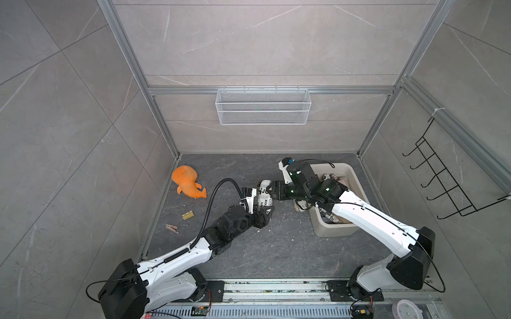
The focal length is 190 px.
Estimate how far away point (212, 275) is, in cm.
79.5
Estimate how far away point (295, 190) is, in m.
0.617
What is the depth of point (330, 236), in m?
0.898
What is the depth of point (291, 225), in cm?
93.9
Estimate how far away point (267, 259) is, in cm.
83.0
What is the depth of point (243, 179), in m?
1.103
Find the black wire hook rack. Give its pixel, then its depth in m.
(432, 156), 0.736 m
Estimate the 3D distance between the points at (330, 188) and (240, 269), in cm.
53.5
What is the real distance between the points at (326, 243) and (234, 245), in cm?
41.5
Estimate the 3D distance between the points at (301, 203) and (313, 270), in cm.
29.7
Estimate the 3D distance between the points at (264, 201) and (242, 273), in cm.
32.4
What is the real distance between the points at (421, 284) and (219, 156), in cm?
105.7
